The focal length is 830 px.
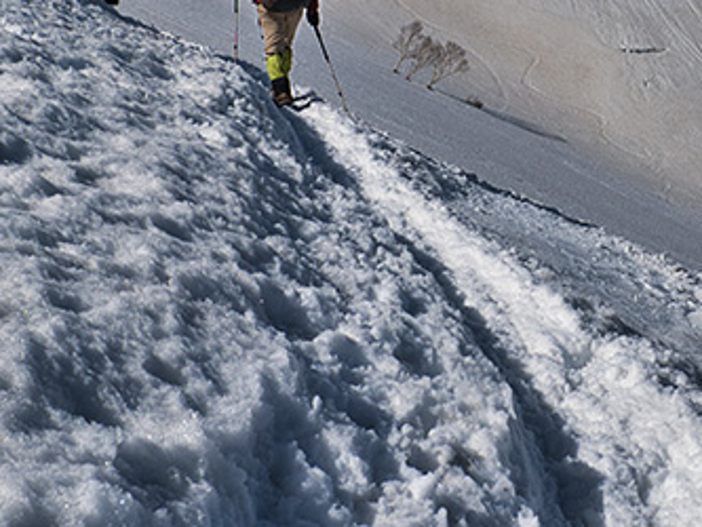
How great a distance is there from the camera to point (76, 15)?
22.3 ft

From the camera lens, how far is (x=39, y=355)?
297 centimetres

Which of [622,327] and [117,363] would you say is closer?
[117,363]

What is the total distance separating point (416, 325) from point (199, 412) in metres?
1.43

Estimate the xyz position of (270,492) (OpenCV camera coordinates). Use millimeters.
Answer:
(-208, 715, 2996)

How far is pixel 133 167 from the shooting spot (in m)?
4.60

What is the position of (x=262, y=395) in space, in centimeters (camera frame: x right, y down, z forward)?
(-26, 44, 323)

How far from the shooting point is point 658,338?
4.89 meters

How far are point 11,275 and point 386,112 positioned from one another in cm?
828

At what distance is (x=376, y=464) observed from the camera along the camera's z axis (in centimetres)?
326

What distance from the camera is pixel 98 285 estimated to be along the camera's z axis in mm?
3473

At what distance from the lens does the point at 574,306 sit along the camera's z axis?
494 cm

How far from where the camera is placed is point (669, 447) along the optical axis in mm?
3699

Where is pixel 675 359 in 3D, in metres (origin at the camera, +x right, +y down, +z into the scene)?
(1.81, 0.55, 4.48)

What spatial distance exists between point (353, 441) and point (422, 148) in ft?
22.4

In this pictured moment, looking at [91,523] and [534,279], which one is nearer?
[91,523]

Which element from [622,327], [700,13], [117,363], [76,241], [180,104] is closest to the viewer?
[117,363]

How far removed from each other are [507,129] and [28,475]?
10797 millimetres

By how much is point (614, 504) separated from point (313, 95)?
662cm

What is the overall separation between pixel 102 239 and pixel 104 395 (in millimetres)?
998

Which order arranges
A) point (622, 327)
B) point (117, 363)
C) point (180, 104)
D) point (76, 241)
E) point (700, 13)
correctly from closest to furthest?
point (117, 363) < point (76, 241) < point (622, 327) < point (180, 104) < point (700, 13)

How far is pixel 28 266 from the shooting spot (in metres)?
3.38

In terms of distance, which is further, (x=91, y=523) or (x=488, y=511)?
(x=488, y=511)
